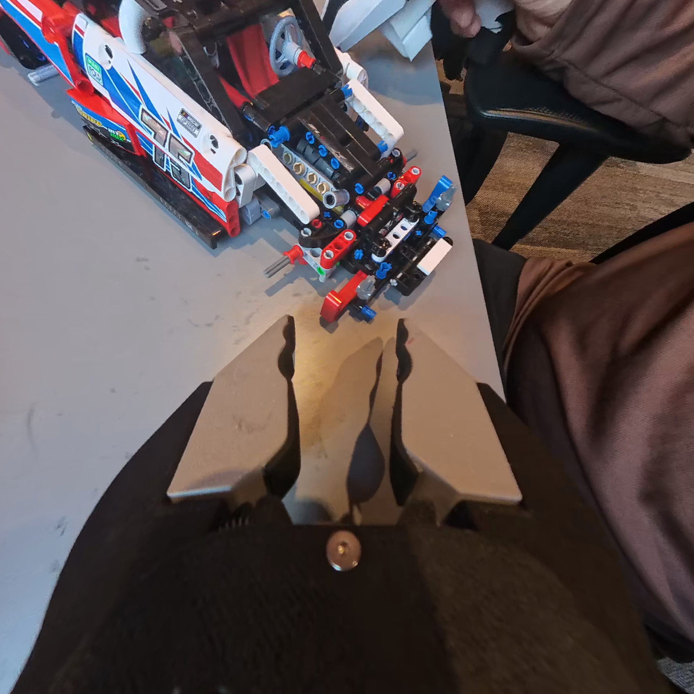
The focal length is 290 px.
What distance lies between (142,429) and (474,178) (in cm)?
89.3

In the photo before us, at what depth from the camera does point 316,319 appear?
0.533 feet

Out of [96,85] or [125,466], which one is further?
[96,85]

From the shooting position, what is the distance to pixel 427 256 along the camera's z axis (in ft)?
0.51

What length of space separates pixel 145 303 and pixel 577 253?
1.55m

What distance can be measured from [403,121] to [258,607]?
0.929 feet

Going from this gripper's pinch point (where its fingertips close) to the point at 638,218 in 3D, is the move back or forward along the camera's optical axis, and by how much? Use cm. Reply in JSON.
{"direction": "forward", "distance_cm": 120.3}

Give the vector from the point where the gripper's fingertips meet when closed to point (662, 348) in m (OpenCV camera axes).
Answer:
(0.189, 0.016, 0.022)

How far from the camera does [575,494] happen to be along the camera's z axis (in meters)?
0.06

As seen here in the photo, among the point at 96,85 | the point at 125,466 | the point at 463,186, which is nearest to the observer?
the point at 125,466

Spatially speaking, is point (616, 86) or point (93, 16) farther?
point (616, 86)

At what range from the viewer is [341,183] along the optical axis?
0.447ft

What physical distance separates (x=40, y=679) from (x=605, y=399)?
26.0 centimetres

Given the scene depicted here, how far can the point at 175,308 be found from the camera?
0.15 meters

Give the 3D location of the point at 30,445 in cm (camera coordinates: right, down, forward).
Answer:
(-13.0, 4.0, 12.0)

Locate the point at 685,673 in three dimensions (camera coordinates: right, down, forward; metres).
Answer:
(0.817, 0.790, 0.704)

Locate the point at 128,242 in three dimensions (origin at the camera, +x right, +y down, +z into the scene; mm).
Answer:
(-114, -55, 153)

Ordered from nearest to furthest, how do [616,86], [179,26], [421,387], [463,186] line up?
[421,387], [179,26], [616,86], [463,186]

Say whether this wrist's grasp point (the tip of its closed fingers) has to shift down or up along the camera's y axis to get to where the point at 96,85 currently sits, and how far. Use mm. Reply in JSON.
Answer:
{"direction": "up", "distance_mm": 111}

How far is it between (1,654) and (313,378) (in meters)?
0.15

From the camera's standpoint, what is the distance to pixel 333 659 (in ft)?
0.13

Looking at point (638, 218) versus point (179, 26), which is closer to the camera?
point (179, 26)

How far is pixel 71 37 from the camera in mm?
132

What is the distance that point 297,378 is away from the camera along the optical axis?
0.15 metres

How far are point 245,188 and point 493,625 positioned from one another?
16.7cm

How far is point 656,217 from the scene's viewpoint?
138.4 cm

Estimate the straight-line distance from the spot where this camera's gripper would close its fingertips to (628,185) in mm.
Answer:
2015
